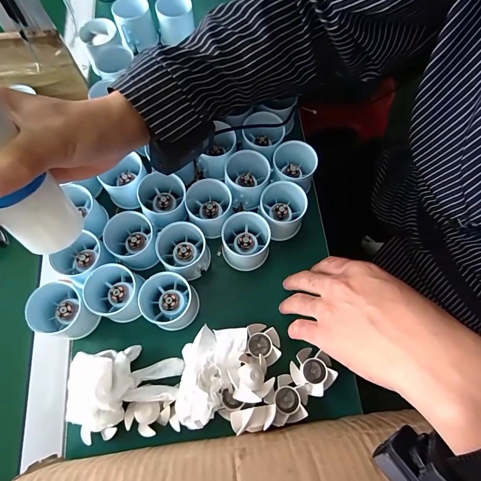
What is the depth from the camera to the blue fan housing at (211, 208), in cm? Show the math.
Opposite edges: (209, 178), (209, 239)
Actual size across the view: about 7.0 cm
Size in pixels = 239 - 178 = 61 px
Focal length: about 320 px
Depth = focal length * actual size / size in pixels = 320 * 7.0 / 61 = 36.7 cm
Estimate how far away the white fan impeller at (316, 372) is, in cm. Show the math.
Opposite edges: (297, 354), (333, 382)
Actual size across the view: about 4.8 cm
Size in pixels = sqrt((333 - 297)^2 + (382 - 354)^2) = 46 px
Depth = focal length * actual size / size in pixels = 320 * 4.8 / 46 = 33.4 cm
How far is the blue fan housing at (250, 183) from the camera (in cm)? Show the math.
Opposite edges: (247, 149), (247, 210)
Actual size across the view: about 7.3 cm
Size in pixels = 210 - 149 = 61 px
Depth = focal length * actual size / size in pixels = 320 * 7.3 / 61 = 38.3 cm
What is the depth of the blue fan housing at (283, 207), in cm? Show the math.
Opposite edges: (283, 180), (283, 241)
Actual size across the view: about 7.0 cm
Size in pixels = 241 - 180 = 61 px
Depth = focal length * actual size / size in pixels = 320 * 7.0 / 61 = 36.7 cm
